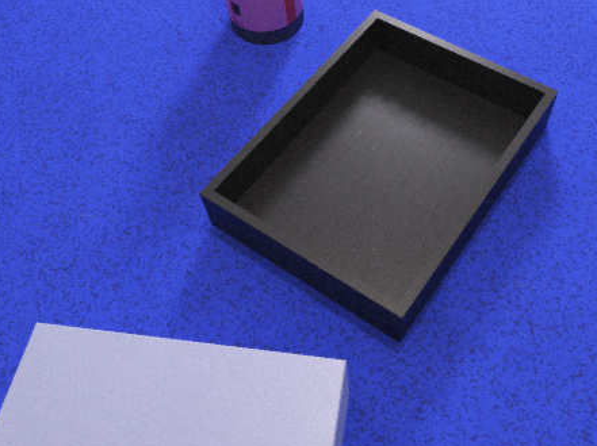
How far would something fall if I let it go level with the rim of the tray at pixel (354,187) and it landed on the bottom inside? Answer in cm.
~3.3 cm

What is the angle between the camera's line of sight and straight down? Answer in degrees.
~31°

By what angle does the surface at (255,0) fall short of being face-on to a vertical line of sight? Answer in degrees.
~90°

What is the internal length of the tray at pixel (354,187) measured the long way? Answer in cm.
~19.5 cm

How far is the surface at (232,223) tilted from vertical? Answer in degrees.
~0°

